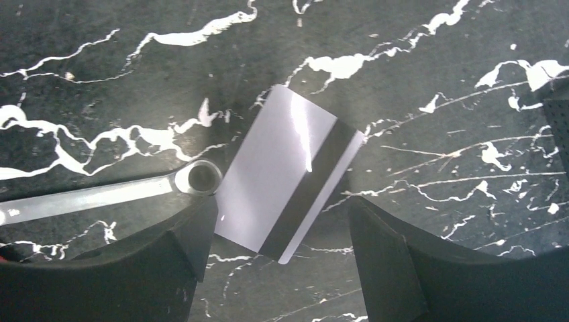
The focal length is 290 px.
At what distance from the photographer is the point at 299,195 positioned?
0.157 meters

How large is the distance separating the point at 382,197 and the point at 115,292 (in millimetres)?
135

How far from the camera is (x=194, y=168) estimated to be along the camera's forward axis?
0.149 metres

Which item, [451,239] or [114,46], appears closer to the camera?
[114,46]

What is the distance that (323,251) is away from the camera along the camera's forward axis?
0.165 metres

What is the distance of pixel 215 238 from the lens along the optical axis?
0.159 metres

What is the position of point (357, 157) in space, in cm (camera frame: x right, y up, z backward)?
(3.9, 0.3, -15.5)

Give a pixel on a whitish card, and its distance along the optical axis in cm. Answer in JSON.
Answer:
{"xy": [286, 188], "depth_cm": 15.5}

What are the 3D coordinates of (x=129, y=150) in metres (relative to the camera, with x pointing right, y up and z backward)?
(-0.078, 0.007, -0.145)

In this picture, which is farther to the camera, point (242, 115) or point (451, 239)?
point (451, 239)

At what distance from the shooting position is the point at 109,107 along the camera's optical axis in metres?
0.139

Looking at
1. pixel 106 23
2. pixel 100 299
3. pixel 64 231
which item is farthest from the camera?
pixel 64 231

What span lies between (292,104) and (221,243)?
3.32 inches

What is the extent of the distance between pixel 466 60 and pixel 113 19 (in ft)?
0.565

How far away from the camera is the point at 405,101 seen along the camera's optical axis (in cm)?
15.0

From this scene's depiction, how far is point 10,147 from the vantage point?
0.140 m

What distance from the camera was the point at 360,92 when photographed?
14.7 cm

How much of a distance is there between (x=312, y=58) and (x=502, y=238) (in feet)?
0.510
